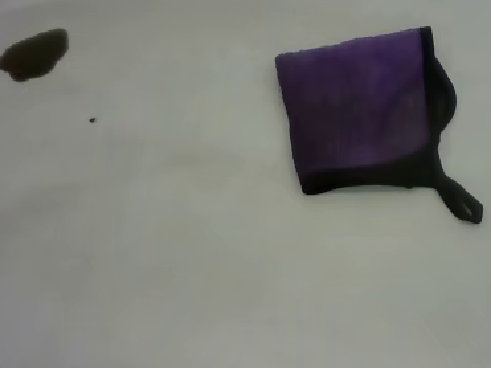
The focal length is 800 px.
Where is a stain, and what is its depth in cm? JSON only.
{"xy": [32, 57], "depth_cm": 59.7}
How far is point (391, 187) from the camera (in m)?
0.548
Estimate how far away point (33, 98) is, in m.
0.579
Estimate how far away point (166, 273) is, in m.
0.515
